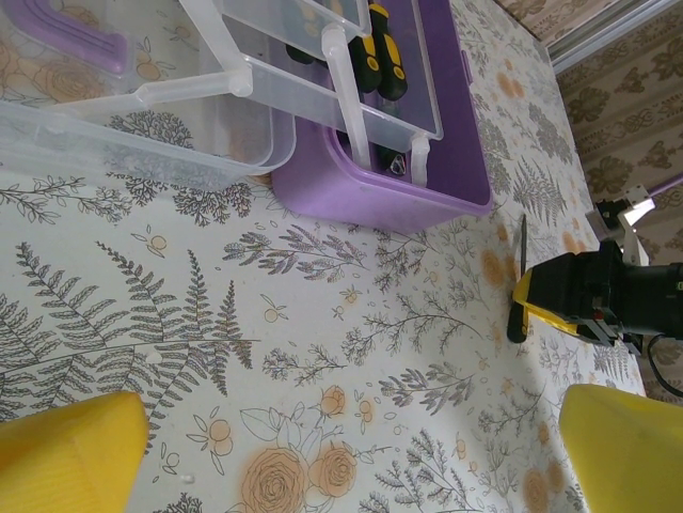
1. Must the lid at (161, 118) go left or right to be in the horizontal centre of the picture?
right
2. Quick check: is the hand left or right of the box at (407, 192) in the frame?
left
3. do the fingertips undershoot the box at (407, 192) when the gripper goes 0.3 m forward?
No.
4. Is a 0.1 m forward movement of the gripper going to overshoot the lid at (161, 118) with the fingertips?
No.
